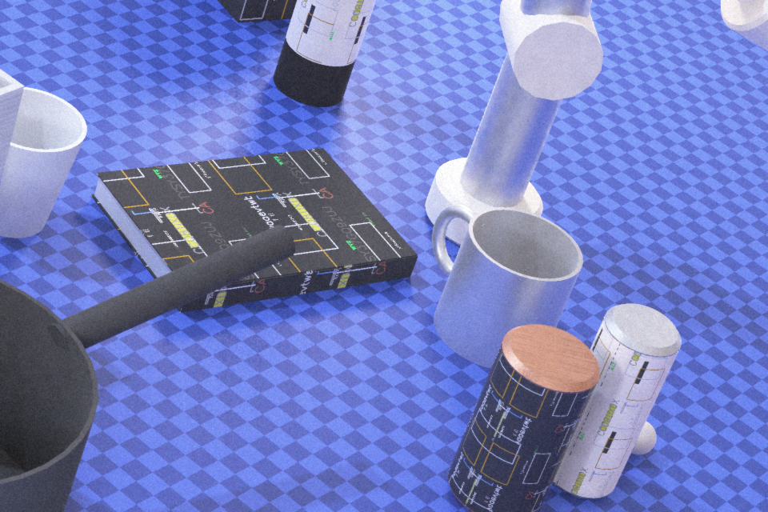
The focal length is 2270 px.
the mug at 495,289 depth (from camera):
1.6 m
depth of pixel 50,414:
1.4 m
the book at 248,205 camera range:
1.7 m
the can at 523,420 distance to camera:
1.4 m
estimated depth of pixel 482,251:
1.6 m
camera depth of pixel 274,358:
1.6 m
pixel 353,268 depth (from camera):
1.6 m
